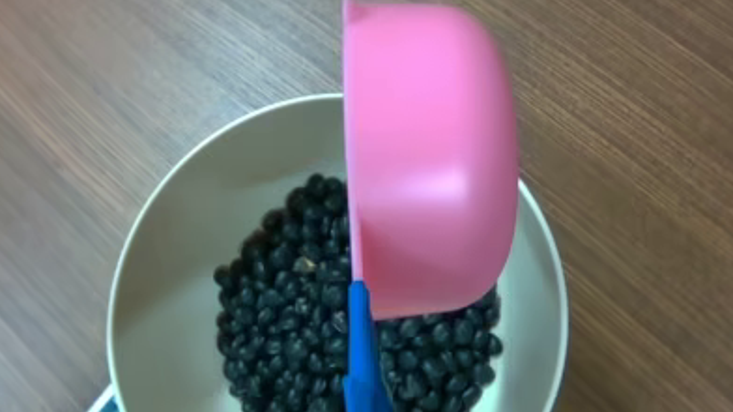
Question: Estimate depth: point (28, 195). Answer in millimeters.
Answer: Point (28, 195) has a depth from the camera of 371 mm.

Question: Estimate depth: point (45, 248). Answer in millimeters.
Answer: Point (45, 248) has a depth from the camera of 359 mm.

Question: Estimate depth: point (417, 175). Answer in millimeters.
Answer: Point (417, 175) has a depth from the camera of 106 mm.

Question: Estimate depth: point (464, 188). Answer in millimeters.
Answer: Point (464, 188) has a depth from the camera of 107 mm.

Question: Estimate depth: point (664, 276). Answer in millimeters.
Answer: Point (664, 276) has a depth from the camera of 297 mm.

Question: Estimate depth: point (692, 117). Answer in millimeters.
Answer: Point (692, 117) has a depth from the camera of 319 mm.

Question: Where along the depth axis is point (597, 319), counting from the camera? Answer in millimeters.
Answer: The camera's distance to point (597, 319) comes out to 297 mm.

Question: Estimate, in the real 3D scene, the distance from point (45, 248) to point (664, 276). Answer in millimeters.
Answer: In the real scene, point (45, 248) and point (664, 276) are separated by 343 mm, point to point.

